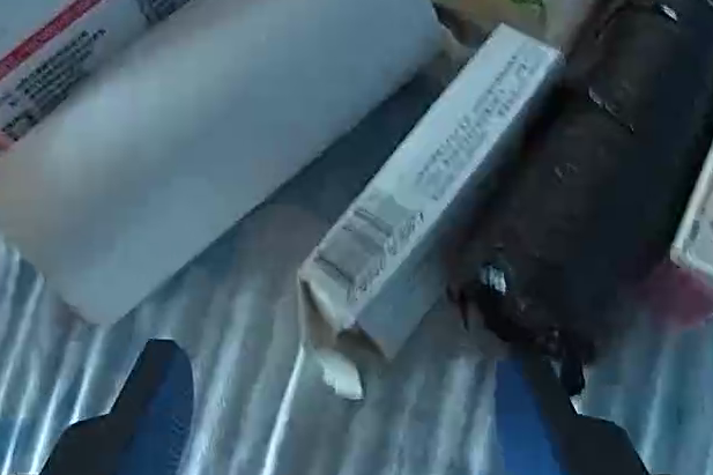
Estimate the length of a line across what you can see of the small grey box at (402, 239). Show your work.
Actual size ≈ 7.8 cm
Endpoints: (315, 354), (550, 46)
Apparent size = √((550 − 315)² + (354 − 46)²) = 387 px
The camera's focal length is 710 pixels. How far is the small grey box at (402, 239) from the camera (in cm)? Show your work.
Distance from the camera = focal length × actual size ÷ apparent size = 710 × 7.8 ÷ 387 = 14.3 cm
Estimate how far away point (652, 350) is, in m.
0.135
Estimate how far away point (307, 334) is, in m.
0.138
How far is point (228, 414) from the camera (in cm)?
14.7
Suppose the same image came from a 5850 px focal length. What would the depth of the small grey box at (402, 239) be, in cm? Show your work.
Distance from the camera = focal length × actual size ÷ apparent size = 5850 × 7.8 ÷ 387 = 117.9 cm
